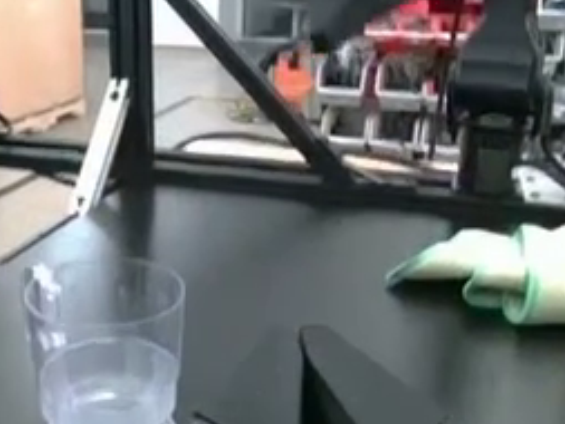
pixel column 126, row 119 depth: 0.731 m
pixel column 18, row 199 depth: 3.126 m
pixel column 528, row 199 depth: 0.675 m
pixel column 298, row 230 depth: 0.631 m
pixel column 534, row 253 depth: 0.521 m
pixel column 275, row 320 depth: 0.481 m
